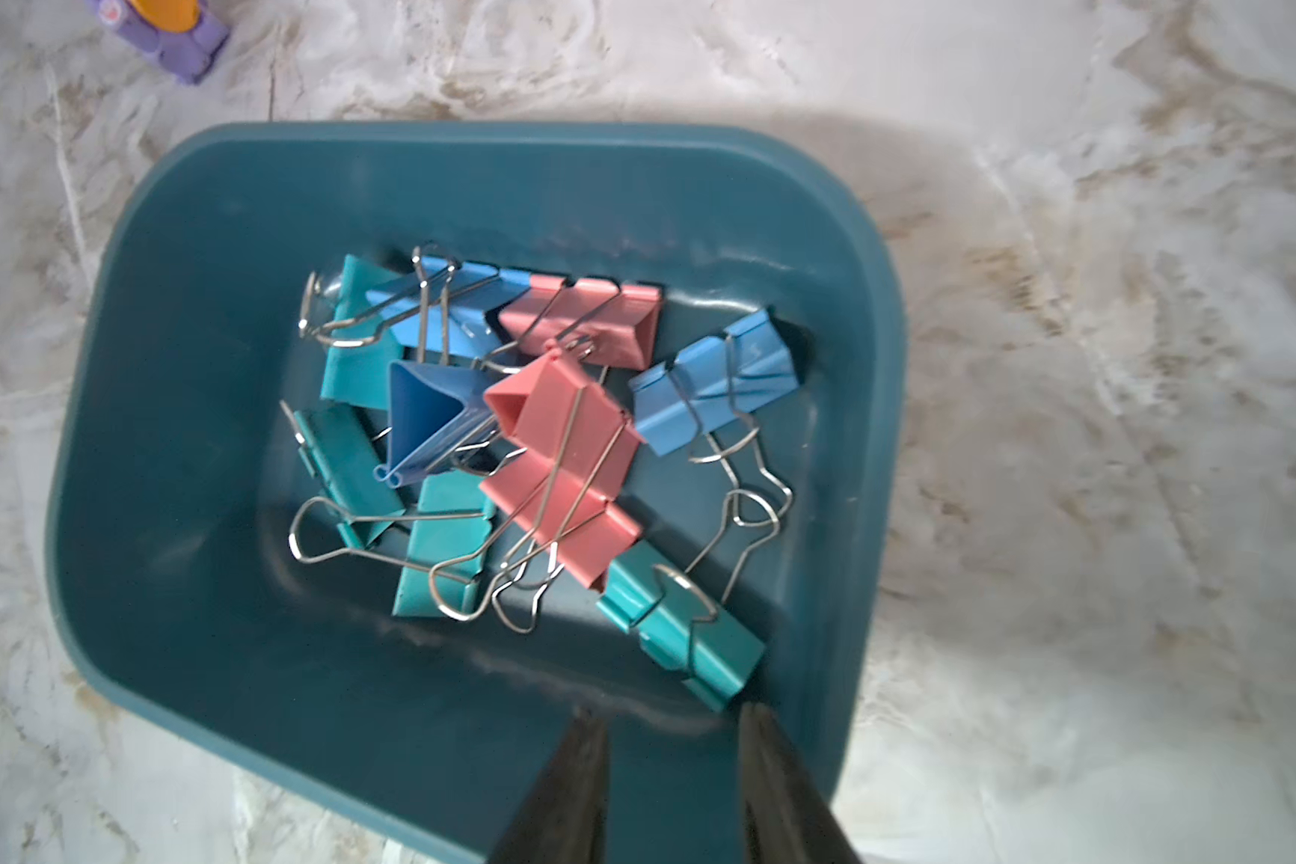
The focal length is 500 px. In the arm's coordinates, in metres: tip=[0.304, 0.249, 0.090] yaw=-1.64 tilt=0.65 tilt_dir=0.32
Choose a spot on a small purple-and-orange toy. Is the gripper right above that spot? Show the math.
Small purple-and-orange toy: pixel (161, 32)
Going straight down, the gripper lands at: (731, 654)
Offset right in the picture ≈ -0.263 m
Offset up in the picture ≈ 0.244 m
Picture right, in the arm's axes = (cos(yaw), sin(yaw)) = (cos(-1.64), sin(-1.64)) = (-0.069, -0.998)
Picture up, in the arm's axes = (-sin(yaw), cos(yaw)) = (0.998, -0.069)
Move = offset right * picture right + offset up * picture up = -0.263 * (-0.069, -0.998) + 0.244 * (0.998, -0.069) = (0.262, 0.246) m
New position = tip + move = (0.304, 0.249) + (0.262, 0.246) = (0.566, 0.495) m
Length of the move = sqrt(0.262^2 + 0.246^2) = 0.359 m
Lined up (within 0.02 m)? 0.359 >= 0.02, so no
